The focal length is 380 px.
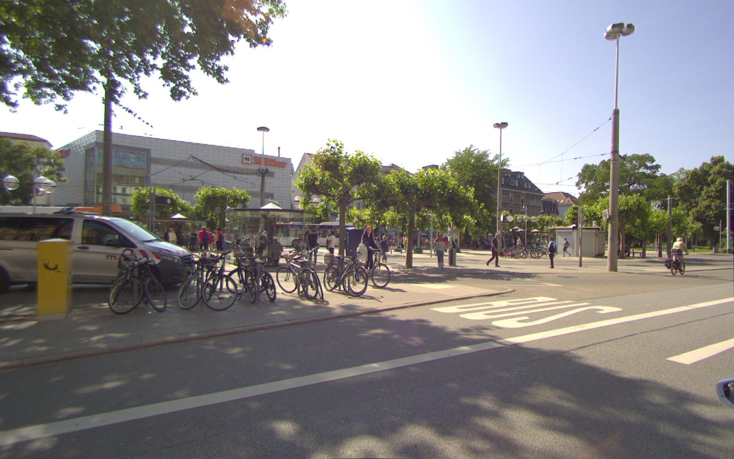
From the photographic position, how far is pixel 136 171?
54962 millimetres

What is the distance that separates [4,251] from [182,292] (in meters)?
3.91

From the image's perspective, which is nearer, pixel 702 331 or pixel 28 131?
pixel 702 331

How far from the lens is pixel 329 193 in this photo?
59.9 feet

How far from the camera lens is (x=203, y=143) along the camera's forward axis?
199ft

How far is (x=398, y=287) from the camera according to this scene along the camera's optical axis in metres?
10.6

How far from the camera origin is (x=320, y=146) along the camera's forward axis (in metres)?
17.0

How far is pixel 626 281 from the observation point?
45.3 ft

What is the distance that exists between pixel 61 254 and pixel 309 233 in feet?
41.8

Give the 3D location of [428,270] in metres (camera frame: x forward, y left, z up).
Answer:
(17.19, -2.69, -1.67)

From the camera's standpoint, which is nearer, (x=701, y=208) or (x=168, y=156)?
(x=168, y=156)

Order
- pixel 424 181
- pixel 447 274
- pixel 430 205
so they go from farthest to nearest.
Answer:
1. pixel 430 205
2. pixel 424 181
3. pixel 447 274

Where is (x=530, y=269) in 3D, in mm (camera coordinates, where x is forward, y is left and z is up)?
(18026, -7715, -1710)

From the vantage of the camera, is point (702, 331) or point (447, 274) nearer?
point (702, 331)

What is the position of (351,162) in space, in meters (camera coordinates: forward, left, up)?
(17.53, 0.87, 3.11)

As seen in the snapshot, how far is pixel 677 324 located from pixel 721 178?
75.5 m

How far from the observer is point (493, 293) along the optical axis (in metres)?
10.2

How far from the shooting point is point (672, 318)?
23.7 feet

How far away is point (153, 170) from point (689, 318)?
63269mm

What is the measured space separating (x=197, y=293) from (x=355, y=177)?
11.0 metres

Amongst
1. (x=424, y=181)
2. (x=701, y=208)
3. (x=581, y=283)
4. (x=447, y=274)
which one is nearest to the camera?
(x=581, y=283)

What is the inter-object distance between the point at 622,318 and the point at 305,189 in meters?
14.2

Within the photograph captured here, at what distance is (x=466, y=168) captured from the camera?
56.2m
